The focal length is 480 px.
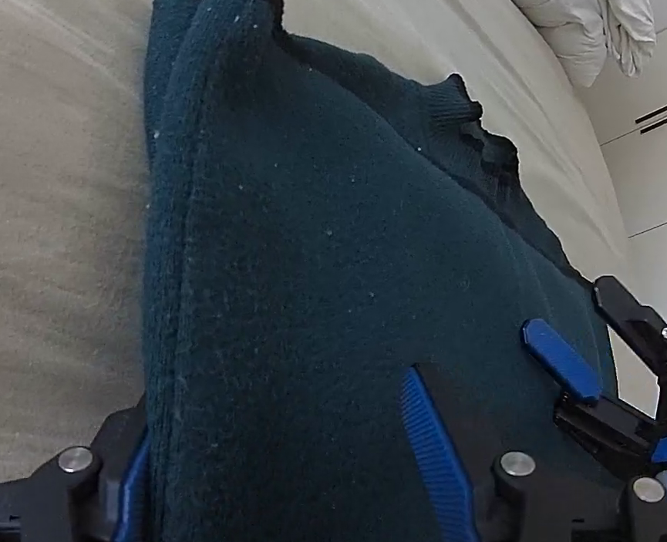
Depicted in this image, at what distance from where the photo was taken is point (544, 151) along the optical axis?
526 millimetres

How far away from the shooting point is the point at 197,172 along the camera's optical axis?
109 mm

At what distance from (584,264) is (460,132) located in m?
0.34

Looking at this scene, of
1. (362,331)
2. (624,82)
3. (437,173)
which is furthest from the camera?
(624,82)

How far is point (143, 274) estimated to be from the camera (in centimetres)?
10.0

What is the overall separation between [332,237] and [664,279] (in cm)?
190.9

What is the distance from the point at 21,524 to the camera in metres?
0.05

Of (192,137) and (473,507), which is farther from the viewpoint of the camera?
(192,137)

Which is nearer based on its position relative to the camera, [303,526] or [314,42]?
[303,526]

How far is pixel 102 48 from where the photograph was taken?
112mm

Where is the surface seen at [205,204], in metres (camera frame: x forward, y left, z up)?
(0.108, 0.030, 0.016)

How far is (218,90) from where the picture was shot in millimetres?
119

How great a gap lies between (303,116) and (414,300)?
7.4 cm

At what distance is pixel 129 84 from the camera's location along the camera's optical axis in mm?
117

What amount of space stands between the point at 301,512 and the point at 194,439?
0.125 feet

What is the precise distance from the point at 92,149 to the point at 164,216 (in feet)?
0.09

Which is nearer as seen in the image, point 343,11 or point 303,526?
point 303,526

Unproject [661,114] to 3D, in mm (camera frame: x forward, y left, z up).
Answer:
(1673, -1501, 672)

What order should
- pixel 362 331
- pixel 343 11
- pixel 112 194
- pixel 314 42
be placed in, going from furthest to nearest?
pixel 343 11 > pixel 314 42 > pixel 362 331 > pixel 112 194

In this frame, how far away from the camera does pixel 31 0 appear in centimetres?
9.5

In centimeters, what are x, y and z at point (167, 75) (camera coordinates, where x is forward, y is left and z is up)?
(11.7, 4.5, 5.4)

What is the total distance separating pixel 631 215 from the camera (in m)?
1.70

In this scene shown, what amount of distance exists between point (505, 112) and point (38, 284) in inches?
17.98
